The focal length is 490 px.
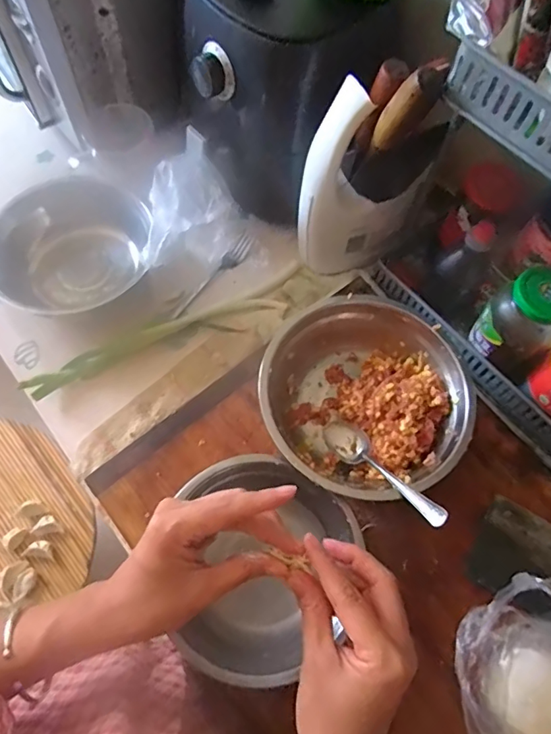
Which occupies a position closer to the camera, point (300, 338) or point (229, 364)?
point (300, 338)

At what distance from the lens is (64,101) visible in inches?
25.23

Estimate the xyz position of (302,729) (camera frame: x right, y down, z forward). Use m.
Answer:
(0.015, 0.207, 0.277)

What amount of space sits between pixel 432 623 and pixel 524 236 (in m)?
0.41

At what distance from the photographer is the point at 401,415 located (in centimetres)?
48.4

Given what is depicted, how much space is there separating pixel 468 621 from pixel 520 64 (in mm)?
432

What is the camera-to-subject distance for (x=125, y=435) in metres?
0.55

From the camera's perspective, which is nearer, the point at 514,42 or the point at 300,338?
the point at 514,42

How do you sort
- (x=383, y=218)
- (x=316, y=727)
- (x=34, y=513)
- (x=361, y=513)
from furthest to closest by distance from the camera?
(x=34, y=513) > (x=383, y=218) > (x=361, y=513) > (x=316, y=727)

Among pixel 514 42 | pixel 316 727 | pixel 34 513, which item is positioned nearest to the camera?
pixel 316 727

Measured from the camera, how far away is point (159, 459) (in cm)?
50.5

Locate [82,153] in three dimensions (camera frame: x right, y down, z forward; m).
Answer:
(-0.251, -0.277, 0.631)

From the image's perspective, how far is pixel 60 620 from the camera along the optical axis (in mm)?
298

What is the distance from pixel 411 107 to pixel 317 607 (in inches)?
15.21

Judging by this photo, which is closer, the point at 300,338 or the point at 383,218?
the point at 300,338

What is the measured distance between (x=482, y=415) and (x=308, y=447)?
0.647ft

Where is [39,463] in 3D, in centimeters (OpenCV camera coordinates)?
(-48.0, 19.7, 99.0)

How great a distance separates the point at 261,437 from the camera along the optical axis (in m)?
0.52

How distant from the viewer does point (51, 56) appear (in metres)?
0.59

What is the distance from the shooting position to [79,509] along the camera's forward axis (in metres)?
0.99

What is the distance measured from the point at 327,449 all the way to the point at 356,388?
72mm

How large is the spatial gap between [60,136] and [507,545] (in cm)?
80.3

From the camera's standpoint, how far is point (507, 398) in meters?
0.56
